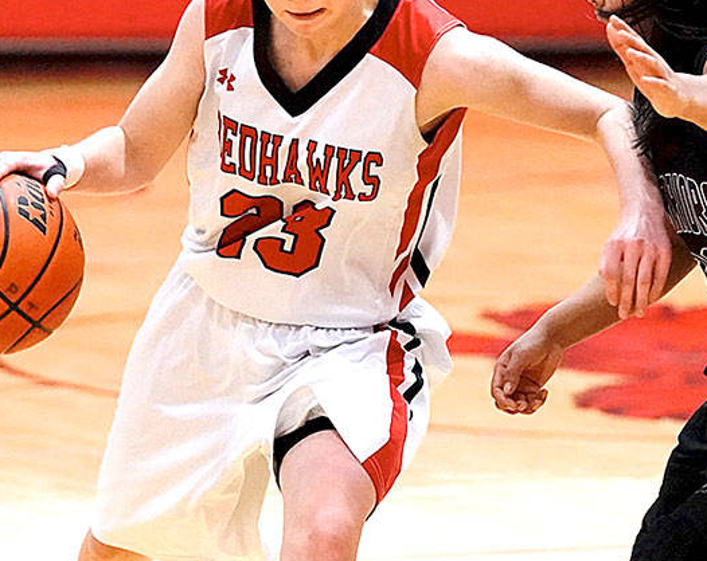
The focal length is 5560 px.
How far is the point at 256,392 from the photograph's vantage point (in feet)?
22.4

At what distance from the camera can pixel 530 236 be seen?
1877 centimetres

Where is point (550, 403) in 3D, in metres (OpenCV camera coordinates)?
(0.46, 0.29, 13.03)

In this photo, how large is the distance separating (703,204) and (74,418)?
6.13 metres

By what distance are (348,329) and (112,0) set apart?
75.9 feet

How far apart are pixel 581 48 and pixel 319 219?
85.4ft

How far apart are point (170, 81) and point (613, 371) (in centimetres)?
707

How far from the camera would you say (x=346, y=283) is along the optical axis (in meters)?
6.91

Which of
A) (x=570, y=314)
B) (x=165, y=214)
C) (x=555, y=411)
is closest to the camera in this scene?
(x=570, y=314)

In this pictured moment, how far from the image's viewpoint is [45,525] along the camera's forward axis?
33.9ft

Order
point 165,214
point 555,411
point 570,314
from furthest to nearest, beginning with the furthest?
point 165,214
point 555,411
point 570,314

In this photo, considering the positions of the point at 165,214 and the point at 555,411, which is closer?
the point at 555,411

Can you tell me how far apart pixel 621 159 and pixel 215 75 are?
0.68 m

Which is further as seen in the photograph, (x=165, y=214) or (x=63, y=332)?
(x=165, y=214)

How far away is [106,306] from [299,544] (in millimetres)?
9085

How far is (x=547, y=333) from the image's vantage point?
21.8 feet

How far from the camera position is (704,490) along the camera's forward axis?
6208mm

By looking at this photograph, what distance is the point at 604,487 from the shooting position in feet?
36.9

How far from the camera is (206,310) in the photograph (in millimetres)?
6952

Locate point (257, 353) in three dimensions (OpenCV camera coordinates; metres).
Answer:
(-0.12, 0.09, 6.83)

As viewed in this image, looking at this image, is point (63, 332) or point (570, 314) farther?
point (63, 332)

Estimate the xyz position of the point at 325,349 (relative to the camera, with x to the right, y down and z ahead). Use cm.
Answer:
(-3, 9, 684)

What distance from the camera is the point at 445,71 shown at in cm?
684
